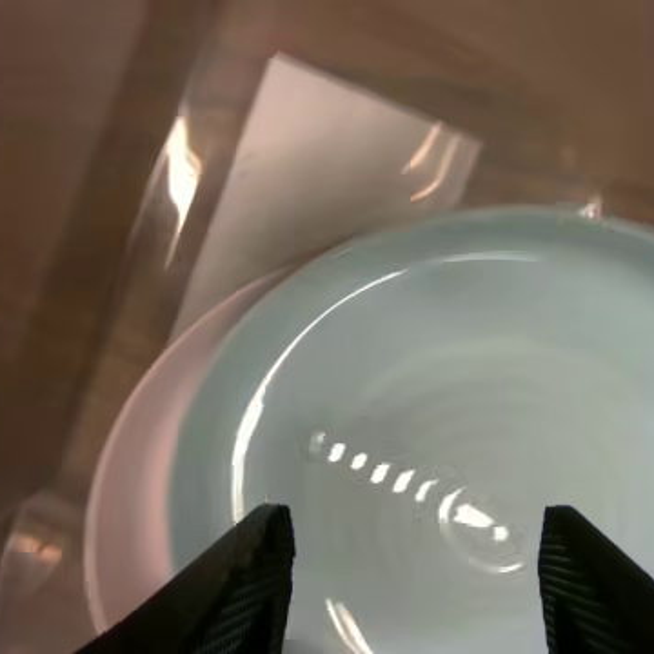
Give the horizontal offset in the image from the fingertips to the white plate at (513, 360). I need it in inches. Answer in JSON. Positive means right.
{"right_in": 1.4}

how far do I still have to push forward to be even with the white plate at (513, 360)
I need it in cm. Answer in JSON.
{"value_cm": 9.9}

